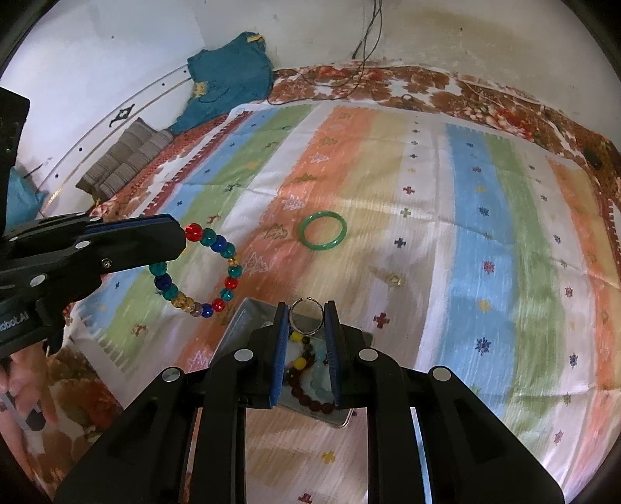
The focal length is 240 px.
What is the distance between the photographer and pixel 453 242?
0.986 ft

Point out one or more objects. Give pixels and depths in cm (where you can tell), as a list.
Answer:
- small metal tray (241, 322): 24.1 cm
- green bangle (321, 231)
- striped cloth (465, 233): 30.5 cm
- thin metal ring (307, 316)

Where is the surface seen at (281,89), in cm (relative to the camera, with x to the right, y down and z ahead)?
(-10.6, -62.2, 74.6)

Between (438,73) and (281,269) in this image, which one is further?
(438,73)

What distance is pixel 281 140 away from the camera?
53.1 cm

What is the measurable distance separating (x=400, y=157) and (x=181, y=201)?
480mm

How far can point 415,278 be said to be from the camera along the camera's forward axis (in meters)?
0.29

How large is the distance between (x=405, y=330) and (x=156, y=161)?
0.86 m

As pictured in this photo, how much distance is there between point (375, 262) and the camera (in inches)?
12.32

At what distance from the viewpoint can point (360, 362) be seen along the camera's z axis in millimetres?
74

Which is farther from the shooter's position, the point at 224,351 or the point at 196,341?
the point at 196,341

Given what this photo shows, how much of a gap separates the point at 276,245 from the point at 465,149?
0.47 m

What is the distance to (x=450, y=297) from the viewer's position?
10.33 inches

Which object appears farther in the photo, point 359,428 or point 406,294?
point 406,294

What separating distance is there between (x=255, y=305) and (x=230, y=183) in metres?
0.32

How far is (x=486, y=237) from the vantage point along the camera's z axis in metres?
0.29

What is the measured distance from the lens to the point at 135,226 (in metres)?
0.08

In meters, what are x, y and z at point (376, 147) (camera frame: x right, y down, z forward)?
(0.141, -0.227, 0.459)
